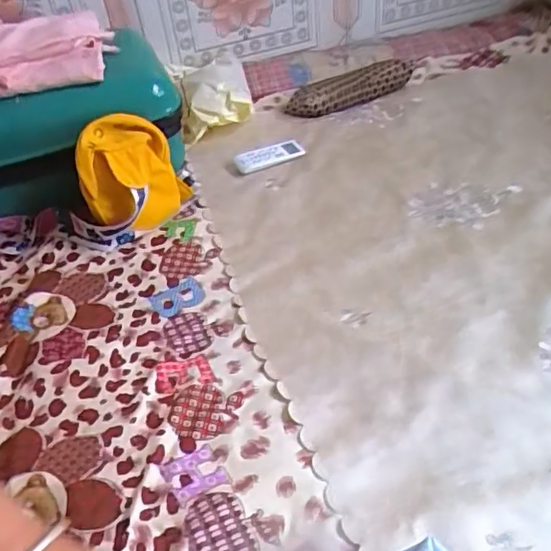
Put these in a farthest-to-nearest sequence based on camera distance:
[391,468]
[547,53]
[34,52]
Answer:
[547,53], [34,52], [391,468]

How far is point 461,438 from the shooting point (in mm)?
632

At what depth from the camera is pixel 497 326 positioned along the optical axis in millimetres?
751

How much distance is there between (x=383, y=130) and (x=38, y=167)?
63.9 cm

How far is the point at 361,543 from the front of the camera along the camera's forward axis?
1.841ft

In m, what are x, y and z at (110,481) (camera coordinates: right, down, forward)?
(-0.178, 0.222, 0.627)

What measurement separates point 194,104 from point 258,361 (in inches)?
22.64

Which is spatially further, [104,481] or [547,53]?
[547,53]

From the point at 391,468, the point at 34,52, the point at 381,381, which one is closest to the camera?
the point at 391,468

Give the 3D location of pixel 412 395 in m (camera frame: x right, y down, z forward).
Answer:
(0.159, 0.140, 0.677)

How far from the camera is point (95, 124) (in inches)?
34.30

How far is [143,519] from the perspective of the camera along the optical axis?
599 millimetres

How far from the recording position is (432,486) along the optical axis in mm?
596

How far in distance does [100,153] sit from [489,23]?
3.687ft

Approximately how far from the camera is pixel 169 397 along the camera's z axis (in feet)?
2.313

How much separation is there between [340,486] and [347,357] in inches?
7.01

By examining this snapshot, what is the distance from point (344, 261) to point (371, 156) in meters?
0.275

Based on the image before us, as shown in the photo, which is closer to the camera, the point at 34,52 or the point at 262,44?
the point at 34,52

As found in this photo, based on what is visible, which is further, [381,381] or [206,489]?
[381,381]

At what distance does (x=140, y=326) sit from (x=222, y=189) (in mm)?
324

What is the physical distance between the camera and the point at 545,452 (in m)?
0.620

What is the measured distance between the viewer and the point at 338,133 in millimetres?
1144

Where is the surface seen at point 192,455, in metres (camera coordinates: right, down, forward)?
(-0.092, 0.200, 0.644)
